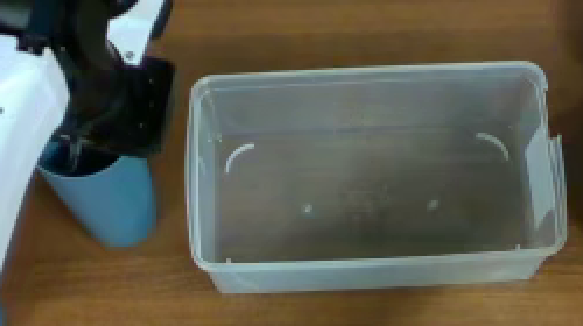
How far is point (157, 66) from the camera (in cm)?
72.3
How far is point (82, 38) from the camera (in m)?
0.560
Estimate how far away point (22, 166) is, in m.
0.531
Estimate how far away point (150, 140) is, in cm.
71.4
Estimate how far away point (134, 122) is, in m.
0.717
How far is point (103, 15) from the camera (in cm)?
59.2
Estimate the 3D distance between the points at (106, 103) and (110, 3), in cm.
6.3
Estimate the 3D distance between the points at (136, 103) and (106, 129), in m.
0.027
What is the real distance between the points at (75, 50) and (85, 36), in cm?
0.9
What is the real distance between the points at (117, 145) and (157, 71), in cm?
5.8
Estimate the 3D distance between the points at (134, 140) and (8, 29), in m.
0.193
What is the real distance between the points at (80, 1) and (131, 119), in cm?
17.3
